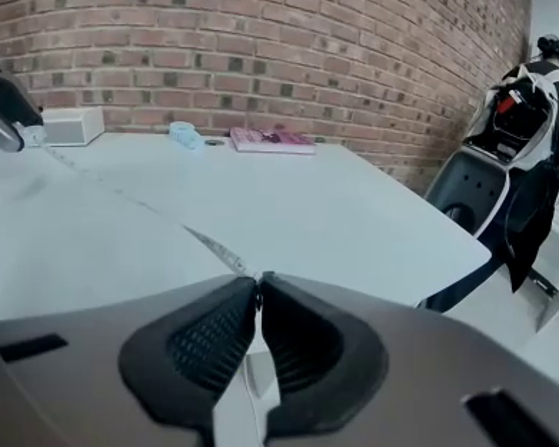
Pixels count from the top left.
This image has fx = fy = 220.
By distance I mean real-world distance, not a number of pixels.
- Tell me how far it is between the spot at (122, 176) and the spot at (249, 70). Answer in a sentence.
- It comes to 47.8 cm.
- If you measured straight from the spot at (258, 342) to the spot at (95, 177) with a ruler, what would you get? Tell me briefly.
- 39.8 cm
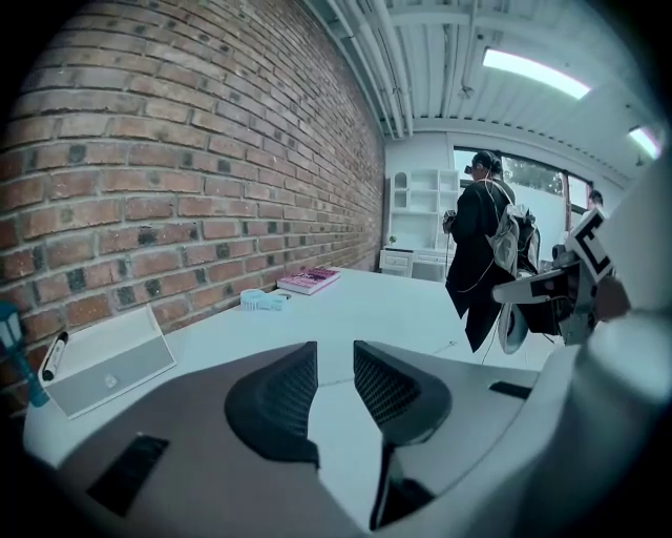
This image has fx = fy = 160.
- Tell me how far it is between the spot at (281, 267) and the spot at (398, 407). Answer in a sentence.
- It comes to 60.8 cm.
- If you measured straight from the spot at (356, 239) to the spot at (420, 260) with a ruler, what would you get? Tell me briefly.
- 111.2 cm
